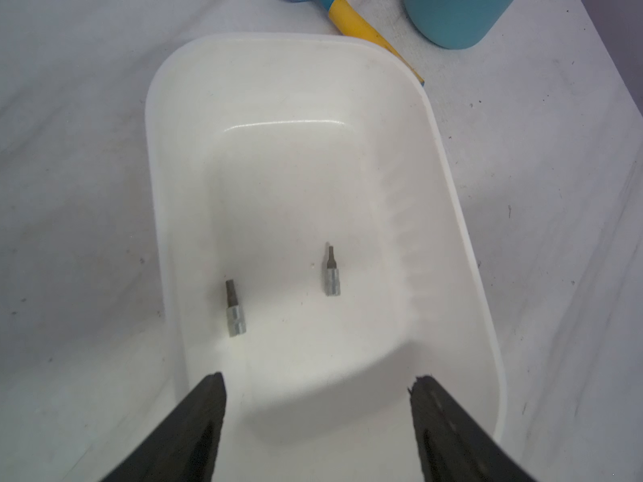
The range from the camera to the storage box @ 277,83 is 7.2 in.
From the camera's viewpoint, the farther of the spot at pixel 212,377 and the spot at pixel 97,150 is the spot at pixel 97,150.
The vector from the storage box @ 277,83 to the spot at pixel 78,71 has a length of 5.5 in.
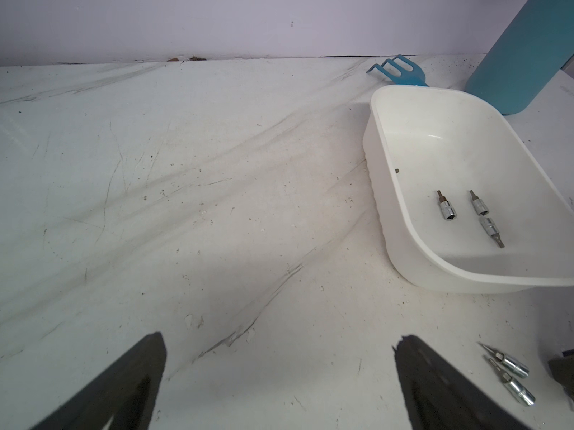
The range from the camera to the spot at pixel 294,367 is 7.9 in.
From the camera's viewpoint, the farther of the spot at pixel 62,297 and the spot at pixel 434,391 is the spot at pixel 62,297.
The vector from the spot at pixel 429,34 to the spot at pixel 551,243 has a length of 17.0 in.
